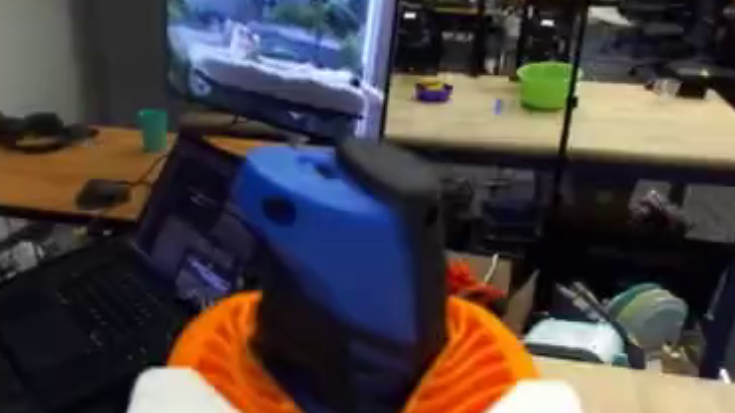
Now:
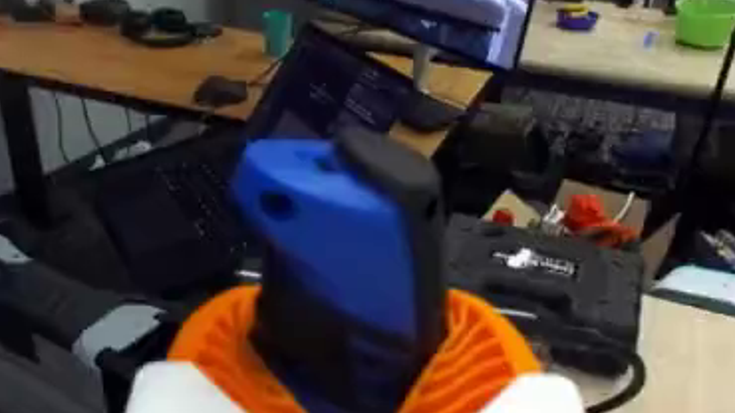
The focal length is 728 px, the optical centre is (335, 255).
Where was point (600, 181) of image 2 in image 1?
[472, 244]
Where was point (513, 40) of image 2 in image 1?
[376, 120]
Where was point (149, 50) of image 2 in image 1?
[25, 157]
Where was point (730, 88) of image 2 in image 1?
[572, 146]
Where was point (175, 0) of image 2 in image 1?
[48, 105]
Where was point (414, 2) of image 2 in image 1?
[281, 97]
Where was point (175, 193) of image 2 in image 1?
[68, 306]
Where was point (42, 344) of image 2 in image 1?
out of view
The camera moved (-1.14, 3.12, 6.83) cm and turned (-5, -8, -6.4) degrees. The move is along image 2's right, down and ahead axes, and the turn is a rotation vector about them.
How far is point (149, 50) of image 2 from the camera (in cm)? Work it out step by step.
Same point in image 1: (25, 157)
Lens distortion: small
Corrected for the turn = (25, 157) rotated by (5, 8, 6.4) degrees = (150, 70)
Shift in y = 70 − 50 = 20 px
Pixels from centre = 70 − 255 = -185 px
Depth = (focal length × move down − pixels from centre × move ahead) ÷ shift = (728 × 3.12 − (-185) × 6.83) ÷ 20 = (2271.36 − (-1263.55)) ÷ 20 = 3534.91 ÷ 20 = 176.7 cm
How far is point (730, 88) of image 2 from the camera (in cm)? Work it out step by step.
Same point in image 1: (572, 146)
Lens distortion: small
Corrected for the turn = (572, 146) rotated by (5, 8, 6.4) degrees = (711, 107)
Shift in x = 711 − 730 = -19 px
Pixels from centre = 711 − 335 = 376 px
Depth = (focal length × move right − pixels from centre × move ahead) ÷ shift = (728 × (-1.14) − 376 × 6.83) ÷ (-19) = (-829.92 − 2568.08) ÷ (-19) = -3398 ÷ (-19) = 178.8 cm
